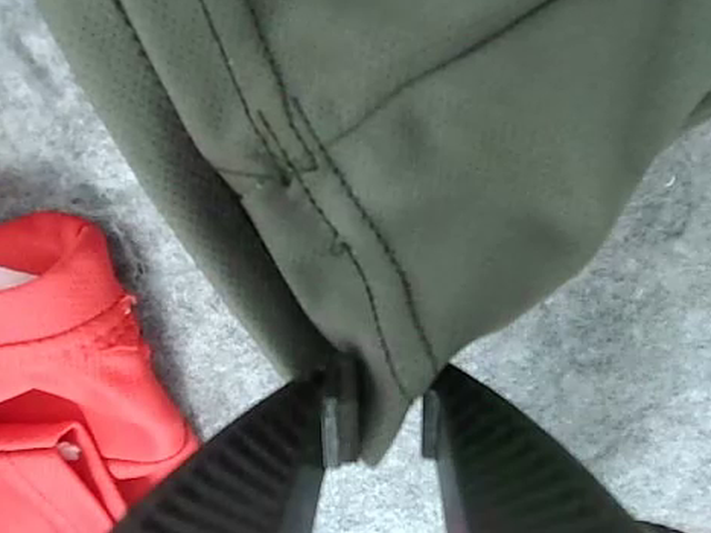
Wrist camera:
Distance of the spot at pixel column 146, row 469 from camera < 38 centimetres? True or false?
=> true
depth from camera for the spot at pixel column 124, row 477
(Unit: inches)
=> roughly 7.6 inches
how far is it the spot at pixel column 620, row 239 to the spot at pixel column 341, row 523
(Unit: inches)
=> roughly 5.2 inches
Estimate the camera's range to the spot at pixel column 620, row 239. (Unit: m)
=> roughly 0.175 metres
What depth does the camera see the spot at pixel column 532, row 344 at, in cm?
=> roughly 19.4 centimetres
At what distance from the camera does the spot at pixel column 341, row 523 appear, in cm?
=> roughly 23.1 centimetres
